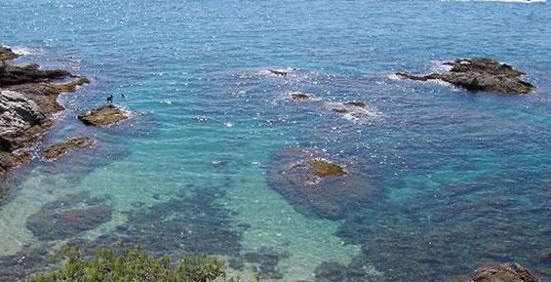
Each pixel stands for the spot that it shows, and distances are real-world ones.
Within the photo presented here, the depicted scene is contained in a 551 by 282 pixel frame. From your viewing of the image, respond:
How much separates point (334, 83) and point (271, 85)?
27.8ft

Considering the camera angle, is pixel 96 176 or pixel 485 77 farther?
pixel 485 77

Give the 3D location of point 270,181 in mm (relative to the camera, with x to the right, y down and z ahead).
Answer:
(-410, 3381, 45336)

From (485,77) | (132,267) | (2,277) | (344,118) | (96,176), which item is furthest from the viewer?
(485,77)

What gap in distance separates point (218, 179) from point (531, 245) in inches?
972

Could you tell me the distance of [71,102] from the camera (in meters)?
63.5

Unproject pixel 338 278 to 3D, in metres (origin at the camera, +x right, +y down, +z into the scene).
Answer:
(3.92, 8.49, 33.05)

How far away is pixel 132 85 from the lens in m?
71.2

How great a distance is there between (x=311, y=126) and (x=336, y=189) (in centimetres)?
1461

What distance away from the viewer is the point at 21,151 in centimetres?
5007

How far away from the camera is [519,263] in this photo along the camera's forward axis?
113 feet

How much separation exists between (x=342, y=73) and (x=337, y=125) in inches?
873

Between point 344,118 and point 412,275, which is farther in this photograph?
point 344,118

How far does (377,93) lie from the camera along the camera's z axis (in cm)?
6814

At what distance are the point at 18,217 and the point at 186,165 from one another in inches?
572

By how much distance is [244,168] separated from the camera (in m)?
48.0

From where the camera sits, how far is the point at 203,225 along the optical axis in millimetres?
39126

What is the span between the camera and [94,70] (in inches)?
3082

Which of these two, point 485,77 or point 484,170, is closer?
point 484,170

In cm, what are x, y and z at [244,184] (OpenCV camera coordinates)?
(-261, 368, 4495)

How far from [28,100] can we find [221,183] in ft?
84.5

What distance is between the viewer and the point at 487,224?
3893cm

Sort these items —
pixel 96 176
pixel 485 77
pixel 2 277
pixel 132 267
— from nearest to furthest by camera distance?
pixel 132 267, pixel 2 277, pixel 96 176, pixel 485 77
